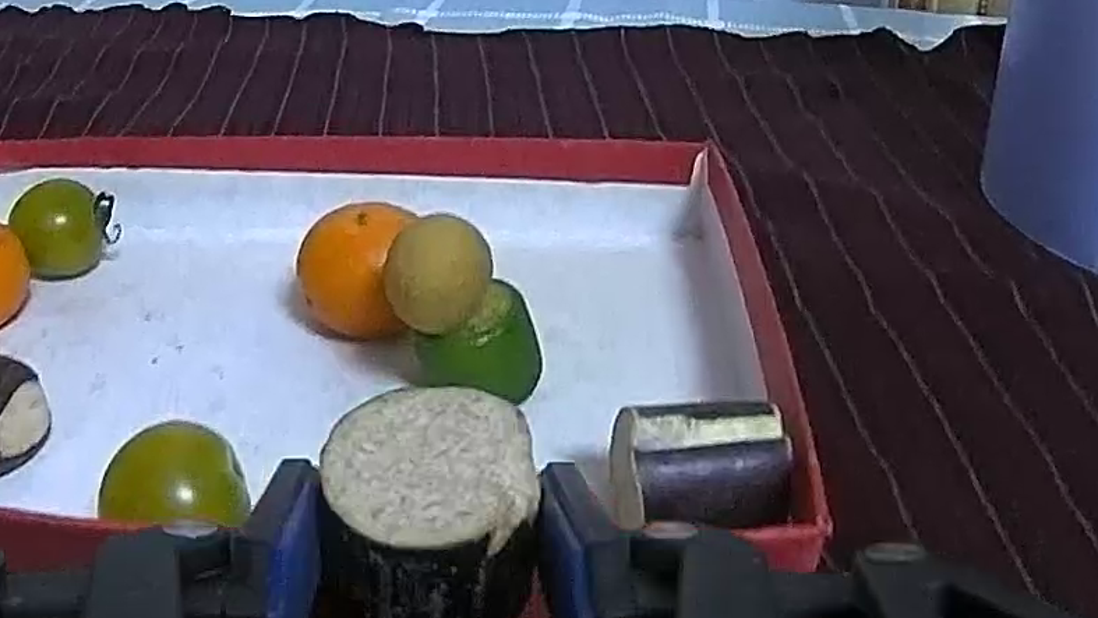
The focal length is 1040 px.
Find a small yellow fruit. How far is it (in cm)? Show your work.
Location: (440, 269)
Edges: (438, 214), (438, 336)
Size in the image = 336 - 214 = 122 px
Actual size ≈ 3.0 cm
Depth = focal length · actual size / size in the image = 1040 · 3.0 / 122 = 25.6 cm
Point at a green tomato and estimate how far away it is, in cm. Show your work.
Location: (63, 228)
Edges: (59, 177), (59, 281)
Size in the image = 281 - 177 = 104 px
Actual size ≈ 3.5 cm
Depth = focal length · actual size / size in the image = 1040 · 3.5 / 104 = 35.0 cm
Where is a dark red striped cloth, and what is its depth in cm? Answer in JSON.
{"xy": [1023, 462], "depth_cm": 23.6}
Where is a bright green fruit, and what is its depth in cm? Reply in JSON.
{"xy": [486, 343], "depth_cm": 26.1}
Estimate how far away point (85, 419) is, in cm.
27.8
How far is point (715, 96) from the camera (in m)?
0.485
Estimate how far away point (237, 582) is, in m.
0.096
